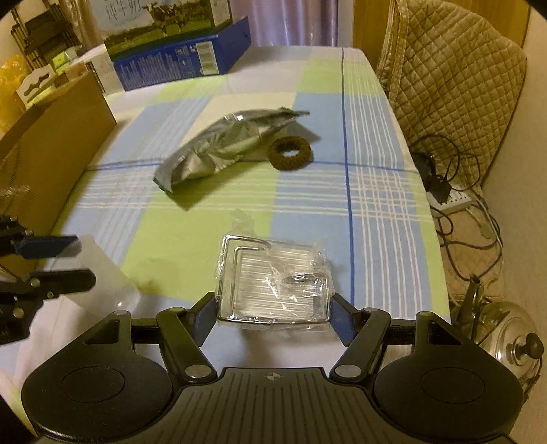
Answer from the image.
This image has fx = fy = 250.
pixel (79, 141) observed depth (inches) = 12
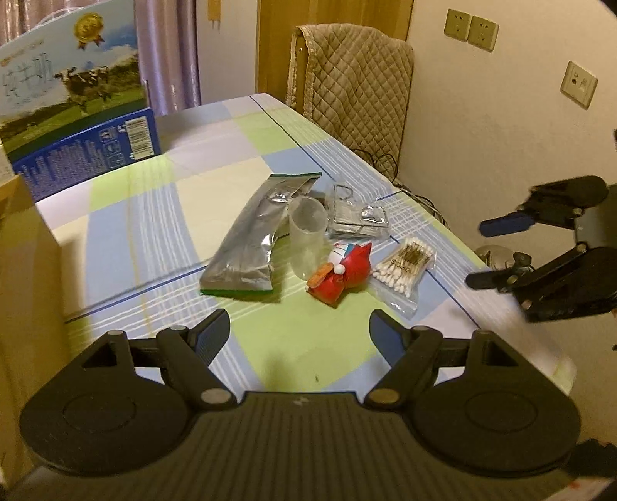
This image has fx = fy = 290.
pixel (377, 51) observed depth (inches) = 26
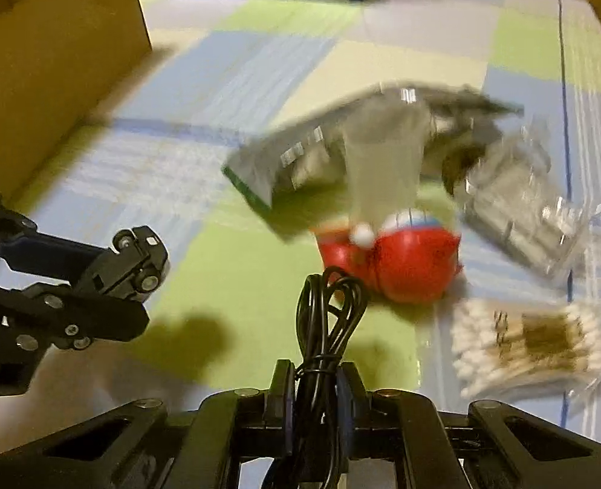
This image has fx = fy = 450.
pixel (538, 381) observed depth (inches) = 7
